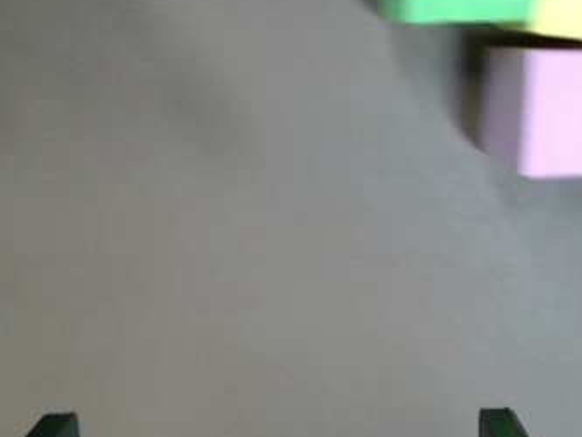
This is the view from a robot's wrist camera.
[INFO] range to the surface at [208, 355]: 402 mm.
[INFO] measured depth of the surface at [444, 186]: 377 mm.
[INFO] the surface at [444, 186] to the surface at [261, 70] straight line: 121 mm.
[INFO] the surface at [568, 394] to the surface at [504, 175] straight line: 150 mm.
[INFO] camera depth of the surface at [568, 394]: 420 mm.
